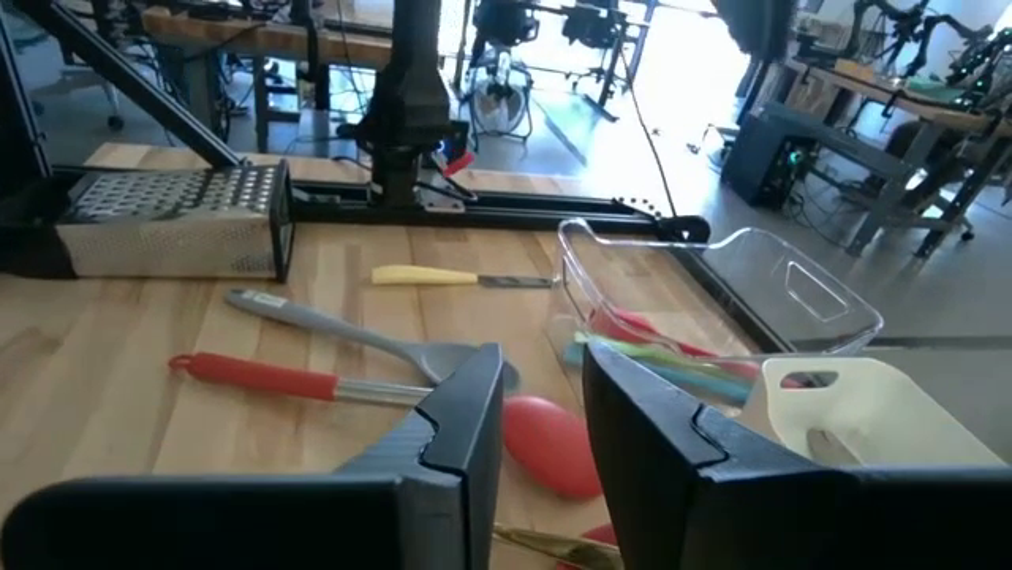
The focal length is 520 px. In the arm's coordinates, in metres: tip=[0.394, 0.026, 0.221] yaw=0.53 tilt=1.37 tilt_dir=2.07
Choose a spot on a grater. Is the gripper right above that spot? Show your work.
Grater: at (166, 222)
Where the gripper would land: below the picture
Gap right in the picture ≈ -0.280 m
Gap up in the picture ≈ 0.315 m
Picture right, in the arm's axes = (cos(yaw), sin(yaw)) = (cos(0.53), sin(0.53)) = (0.863, 0.506)
Picture up, in the arm's axes = (-sin(yaw), cos(yaw)) = (-0.506, 0.863)
Move = gap right · picture right + gap up · picture up = -0.280 · (0.863, 0.506) + 0.315 · (-0.506, 0.863) = (-0.401, 0.130) m
New position = tip + move = (0.394, 0.026) + (-0.401, 0.130) = (-0.007, 0.156) m
Length of the move = √((-0.401)² + 0.130²) = 0.422 m
Lined up (within 0.02 m)? 0.422 ≥ 0.02, so no
